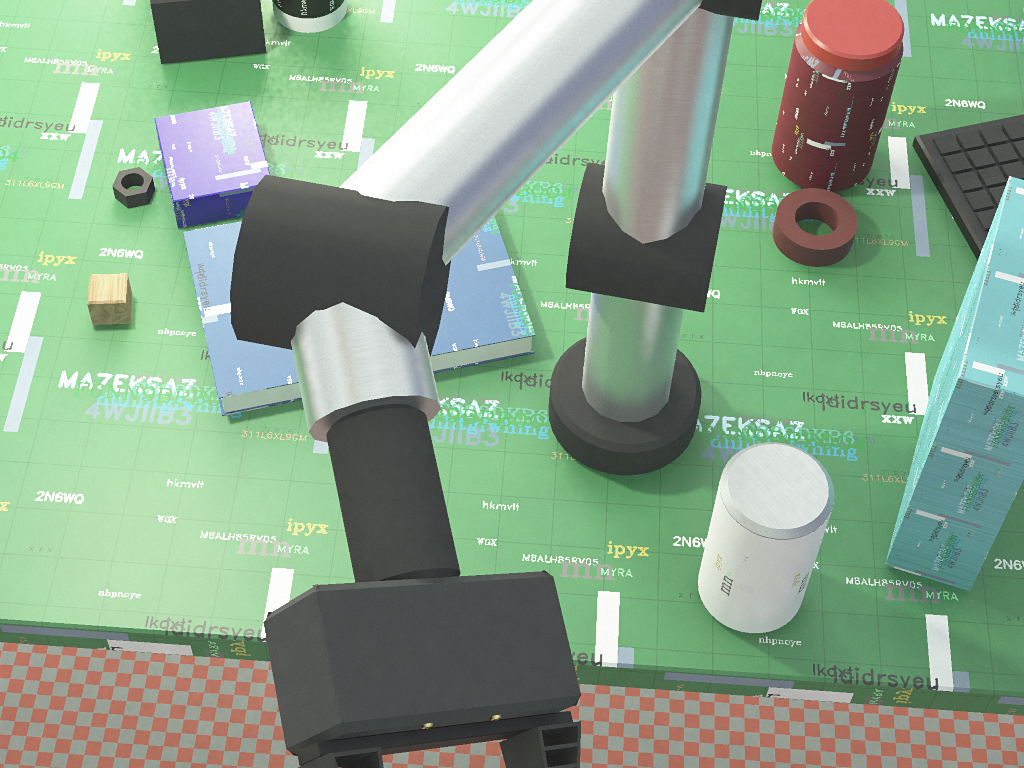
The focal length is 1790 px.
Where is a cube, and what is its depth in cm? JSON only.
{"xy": [109, 299], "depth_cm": 121.8}
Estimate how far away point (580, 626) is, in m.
1.11
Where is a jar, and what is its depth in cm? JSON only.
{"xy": [837, 92], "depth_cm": 123.9}
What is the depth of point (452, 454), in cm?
118.3
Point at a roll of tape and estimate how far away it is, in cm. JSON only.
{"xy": [806, 242], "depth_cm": 127.4}
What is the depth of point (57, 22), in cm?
141.0
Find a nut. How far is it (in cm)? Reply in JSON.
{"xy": [130, 181], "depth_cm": 130.8}
